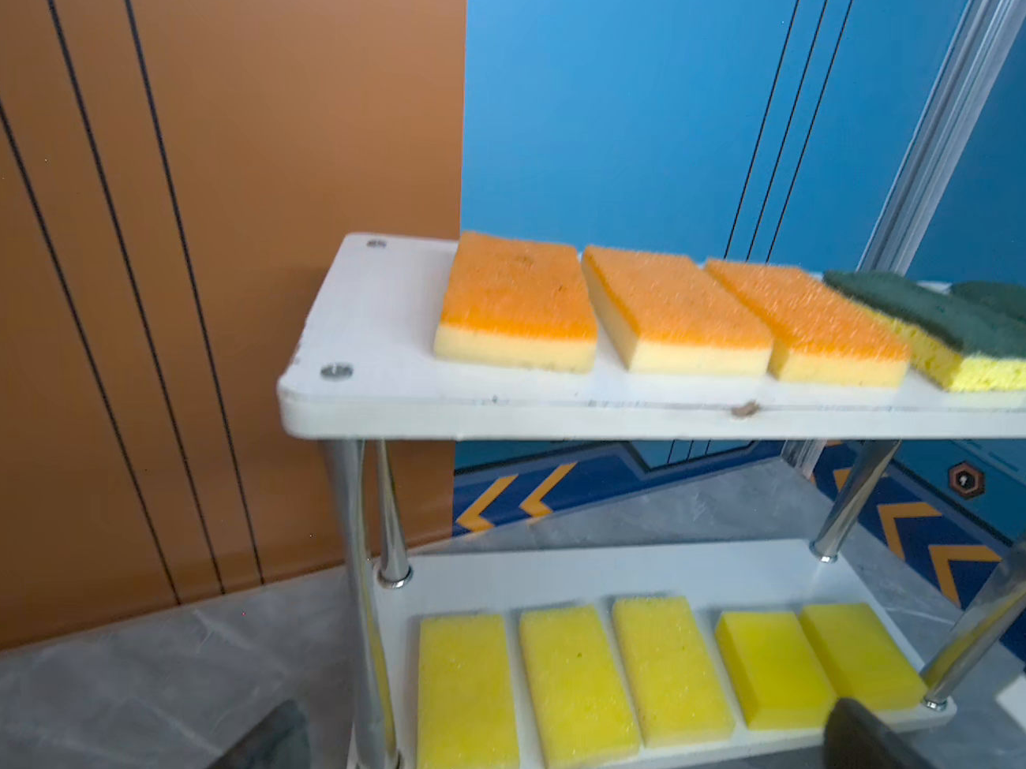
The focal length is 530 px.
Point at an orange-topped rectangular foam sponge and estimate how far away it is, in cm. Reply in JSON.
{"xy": [517, 311], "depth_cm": 23.1}
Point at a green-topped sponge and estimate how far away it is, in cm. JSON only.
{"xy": [975, 350], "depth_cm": 26.7}
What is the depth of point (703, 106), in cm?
51.2
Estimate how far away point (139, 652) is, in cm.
46.5
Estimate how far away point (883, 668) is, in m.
0.450
